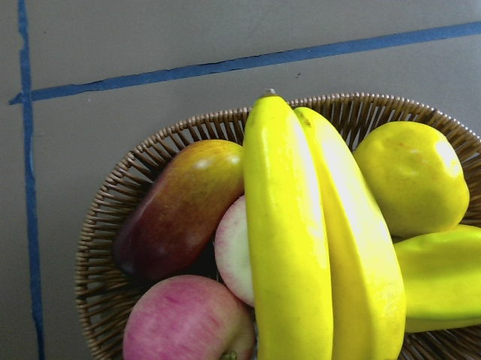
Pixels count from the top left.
Judging from the image, the stubby yellow fruit seen at (409,175) is about 7.2cm long.
The stubby yellow fruit seen at (409,175) measures 5.1cm across.
Comparing the basket seen at (106,225) and the stubby yellow fruit seen at (409,175), the smaller distance from the camera belongs to the stubby yellow fruit.
